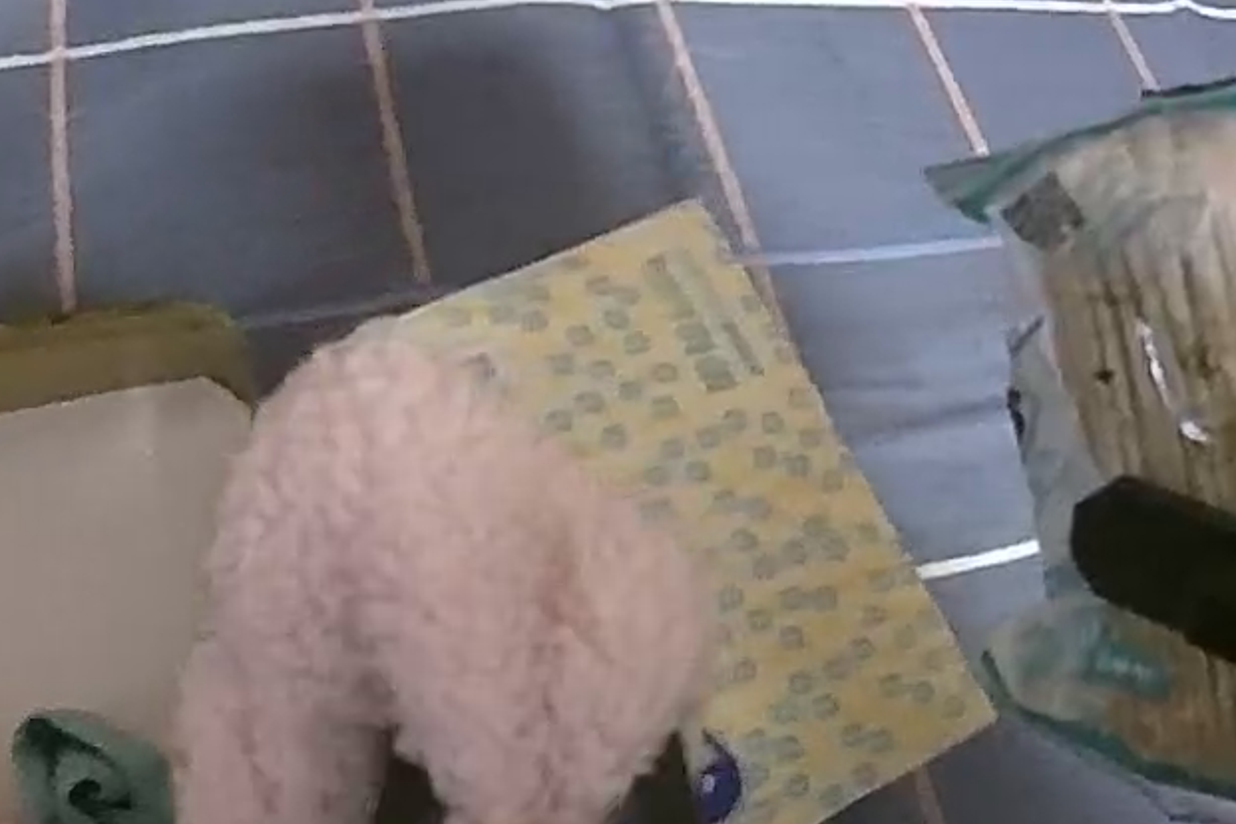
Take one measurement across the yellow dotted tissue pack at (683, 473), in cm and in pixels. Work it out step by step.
Real size: about 12.3 cm
Opposite edges: (552, 259), (876, 789)
Size in the image = sqrt((876 - 552)^2 + (789 - 259)^2) = 621 px
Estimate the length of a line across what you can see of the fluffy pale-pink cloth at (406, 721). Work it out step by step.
Real size: about 4.5 cm
Opposite edges: (181, 680), (647, 765)
Size in the image = sqrt((647 - 181)^2 + (765 - 680)^2) = 474 px
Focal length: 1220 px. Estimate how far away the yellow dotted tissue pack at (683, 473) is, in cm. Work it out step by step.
Depth = focal length * real size / size in the image = 1220 * 12.3 / 621 = 24.2 cm
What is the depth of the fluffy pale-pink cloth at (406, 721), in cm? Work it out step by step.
Depth = focal length * real size / size in the image = 1220 * 4.5 / 474 = 11.6 cm
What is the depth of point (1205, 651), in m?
0.142
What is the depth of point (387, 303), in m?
0.297
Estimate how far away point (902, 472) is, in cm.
30.2
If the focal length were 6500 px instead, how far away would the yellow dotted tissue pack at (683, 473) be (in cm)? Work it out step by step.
Depth = focal length * real size / size in the image = 6500 * 12.3 / 621 = 128.7 cm
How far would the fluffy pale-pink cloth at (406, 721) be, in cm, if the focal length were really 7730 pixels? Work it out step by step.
Depth = focal length * real size / size in the image = 7730 * 4.5 / 474 = 73.4 cm
